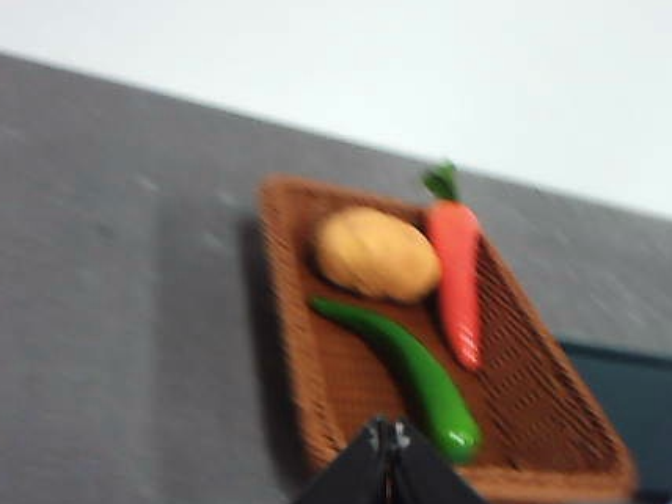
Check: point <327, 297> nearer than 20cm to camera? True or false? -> false
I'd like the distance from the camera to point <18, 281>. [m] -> 0.439m
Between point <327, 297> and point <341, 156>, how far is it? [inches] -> 11.3in
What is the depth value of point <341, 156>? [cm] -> 76.7cm
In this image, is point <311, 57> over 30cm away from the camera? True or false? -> true
